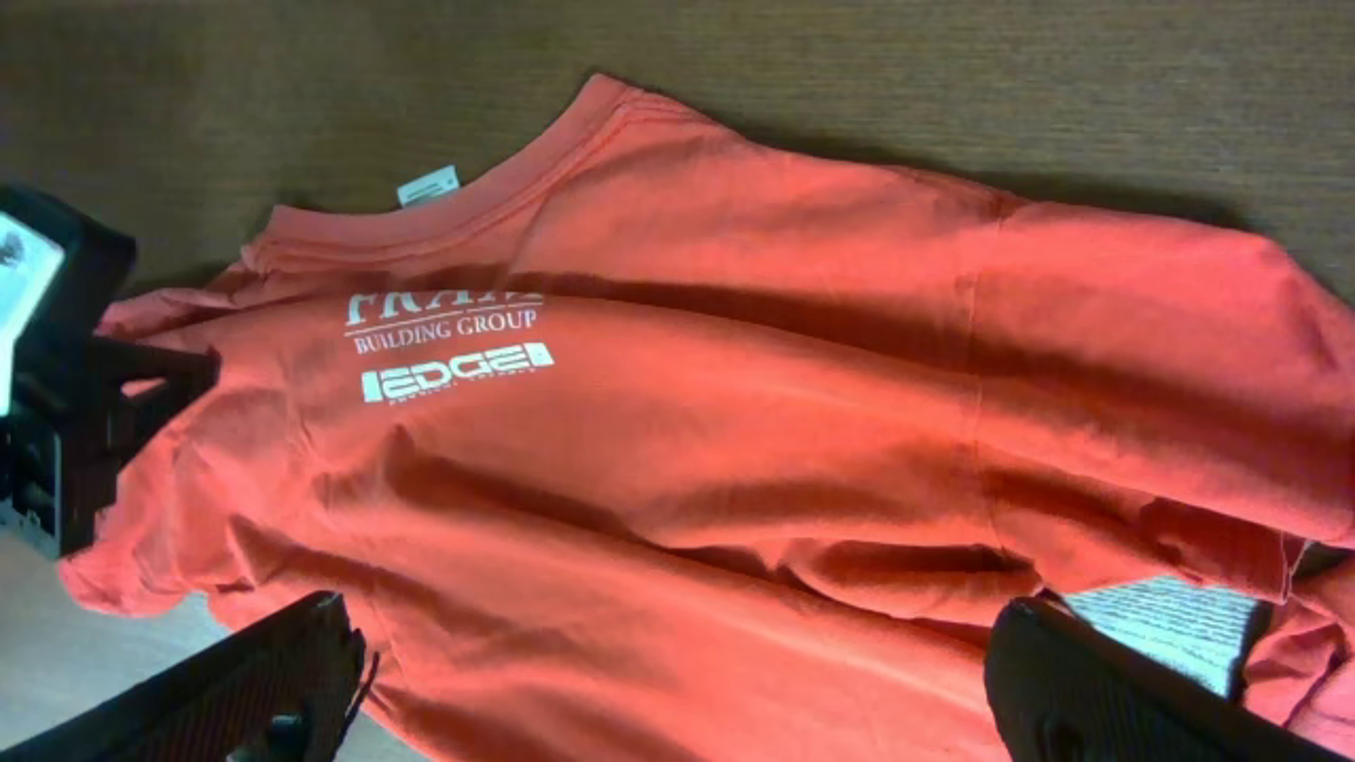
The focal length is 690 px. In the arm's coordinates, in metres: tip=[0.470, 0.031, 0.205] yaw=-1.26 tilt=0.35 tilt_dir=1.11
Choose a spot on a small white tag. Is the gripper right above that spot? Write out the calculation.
Small white tag: at (439, 180)
Where the gripper would land: (796, 372)
Error right in the picture ≈ -0.169 m
Error up in the picture ≈ 0.082 m
Picture right, in the arm's axes = (cos(yaw), sin(yaw)) = (cos(-1.26), sin(-1.26)) = (0.306, -0.952)
Picture up, in the arm's axes = (-sin(yaw), cos(yaw)) = (0.952, 0.306)
Move = error right · picture right + error up · picture up = -0.169 · (0.306, -0.952) + 0.082 · (0.952, 0.306) = (0.026, 0.186) m
Goal = tip + move = (0.470, 0.031) + (0.026, 0.186) = (0.496, 0.217) m
Length of the move = √(0.026² + 0.186²) = 0.188 m
Lined up (within 0.02 m)? 0.188 ≥ 0.02, so no
